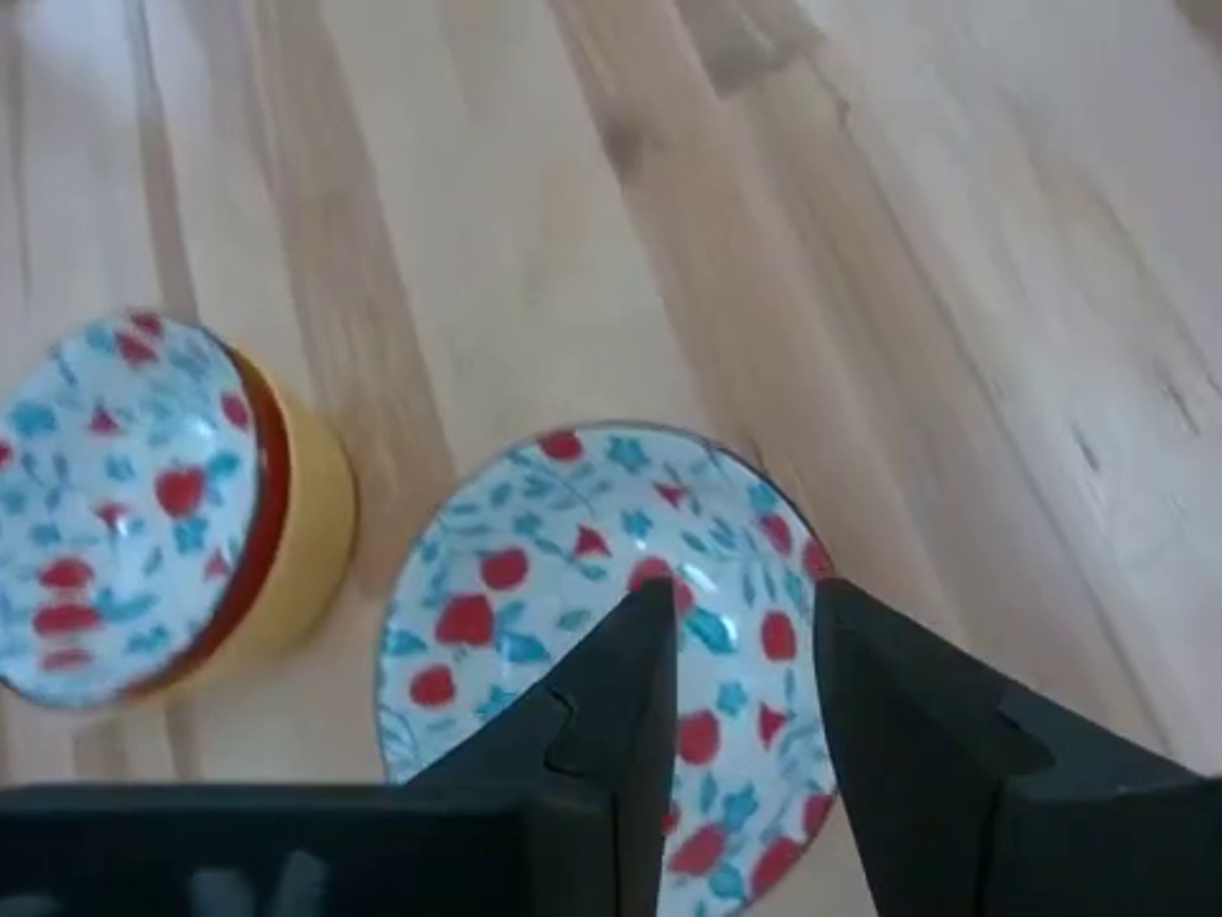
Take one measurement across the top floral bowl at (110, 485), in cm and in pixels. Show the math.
Physical size: about 11.9 cm
Edge pixels: (14, 688), (202, 329)
Apparent size = sqrt((202 - 14)^2 + (688 - 329)^2) = 405 px
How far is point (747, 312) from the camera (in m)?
0.26
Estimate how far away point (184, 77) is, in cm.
36.6
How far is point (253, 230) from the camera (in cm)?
33.4
